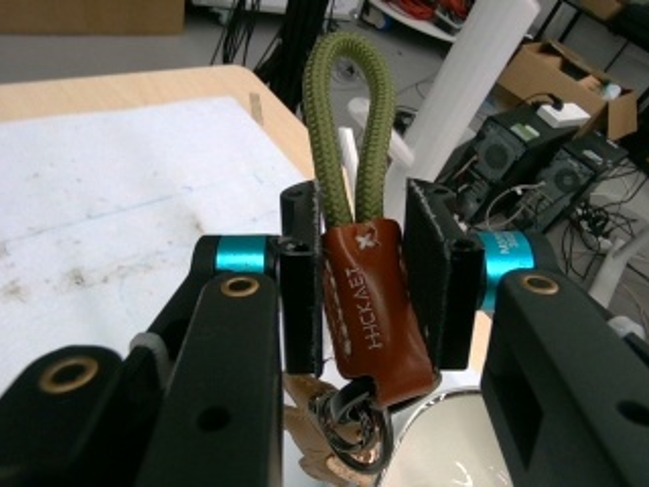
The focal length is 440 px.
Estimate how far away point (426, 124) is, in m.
0.17
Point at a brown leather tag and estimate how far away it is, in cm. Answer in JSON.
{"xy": [380, 350], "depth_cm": 9.9}
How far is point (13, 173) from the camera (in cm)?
35.1
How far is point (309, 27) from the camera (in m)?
1.14
